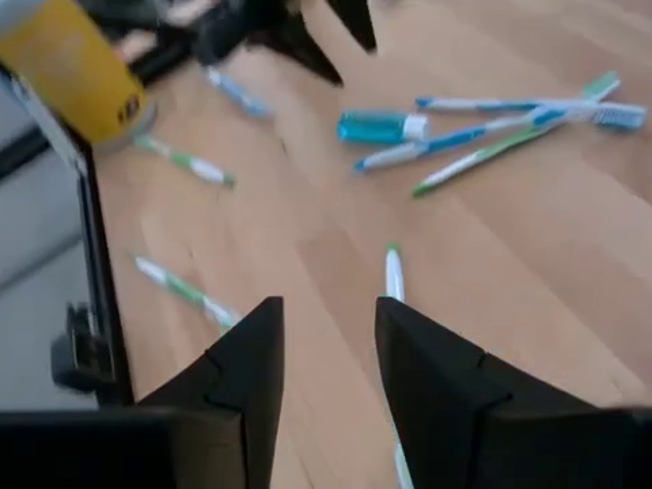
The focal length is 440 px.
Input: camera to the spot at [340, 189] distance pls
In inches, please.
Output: about 16.7 in
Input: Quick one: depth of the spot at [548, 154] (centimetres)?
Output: about 37.2 cm
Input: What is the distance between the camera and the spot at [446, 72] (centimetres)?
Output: about 46.0 cm
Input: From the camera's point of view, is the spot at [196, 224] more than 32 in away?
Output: no
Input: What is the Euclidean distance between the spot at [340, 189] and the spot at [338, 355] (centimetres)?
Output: about 16.1 cm
